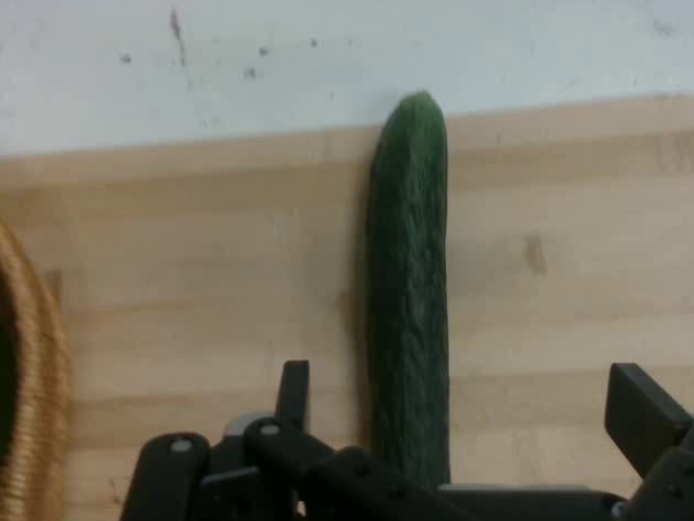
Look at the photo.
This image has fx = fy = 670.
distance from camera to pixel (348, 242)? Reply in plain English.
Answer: Along the camera's viewing axis, pixel (348, 242) is 307 millimetres out.
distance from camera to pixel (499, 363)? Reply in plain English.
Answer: Along the camera's viewing axis, pixel (499, 363) is 286 millimetres out.
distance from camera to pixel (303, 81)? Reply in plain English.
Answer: Along the camera's viewing axis, pixel (303, 81) is 336 millimetres out.
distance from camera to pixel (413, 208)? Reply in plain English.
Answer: Along the camera's viewing axis, pixel (413, 208) is 274 millimetres out.
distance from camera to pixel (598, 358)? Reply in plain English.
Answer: Along the camera's viewing axis, pixel (598, 358) is 282 millimetres out.
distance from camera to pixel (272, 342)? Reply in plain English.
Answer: Along the camera's viewing axis, pixel (272, 342) is 297 millimetres out.
